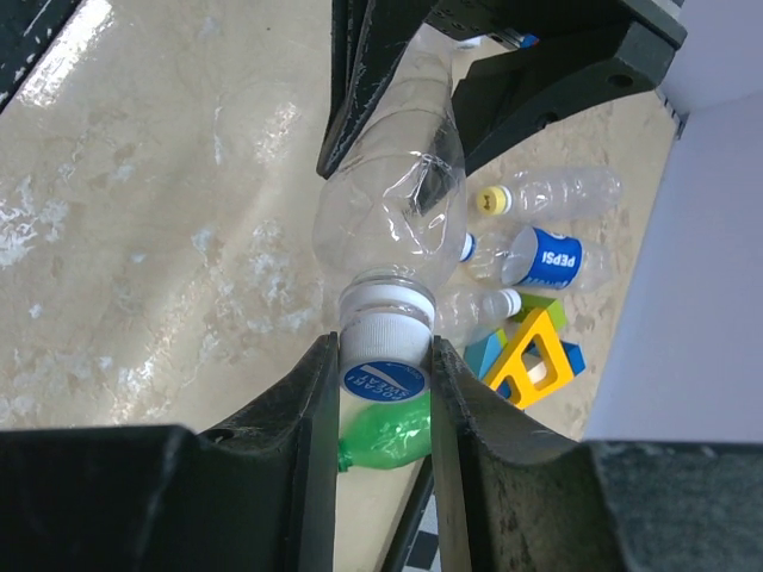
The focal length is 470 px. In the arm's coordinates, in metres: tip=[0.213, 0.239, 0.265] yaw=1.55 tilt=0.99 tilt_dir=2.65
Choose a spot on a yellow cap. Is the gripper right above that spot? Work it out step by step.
Yellow cap: pixel (494, 199)
Where the gripper would land: (386, 349)
Offset right in the picture ≈ 0.274 m
Offset up in the picture ≈ 0.101 m
Picture right, in the arm's axes = (cos(yaw), sin(yaw)) = (cos(1.55), sin(1.55)) = (0.021, 1.000)
Picture up, in the arm's axes = (-sin(yaw), cos(yaw)) = (-1.000, 0.021)
Move = offset right × picture right + offset up × picture up = 0.274 × (0.021, 1.000) + 0.101 × (-1.000, 0.021) = (-0.095, 0.276) m
Target = tip + move = (0.213, 0.239) + (-0.095, 0.276) = (0.118, 0.515) m
Length of the move = √((-0.095)² + 0.276²) = 0.292 m
Lined up (within 0.02 m)? 0.292 ≥ 0.02, so no
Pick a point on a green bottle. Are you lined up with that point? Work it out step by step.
Green bottle: pixel (388, 435)
Where the gripper would land: (386, 349)
Offset right in the picture ≈ 0.140 m
Offset up in the picture ≈ -0.113 m
Picture right, in the arm's axes = (cos(yaw), sin(yaw)) = (cos(1.55), sin(1.55)) = (0.021, 1.000)
Picture up, in the arm's axes = (-sin(yaw), cos(yaw)) = (-1.000, 0.021)
Move = offset right × picture right + offset up × picture up = 0.140 × (0.021, 1.000) + (-0.113) × (-1.000, 0.021) = (0.116, 0.138) m
Target = tip + move = (0.213, 0.239) + (0.116, 0.138) = (0.329, 0.377) m
Length of the move = √(0.116² + 0.138²) = 0.180 m
Lined up (within 0.02 m)? 0.180 ≥ 0.02, so no
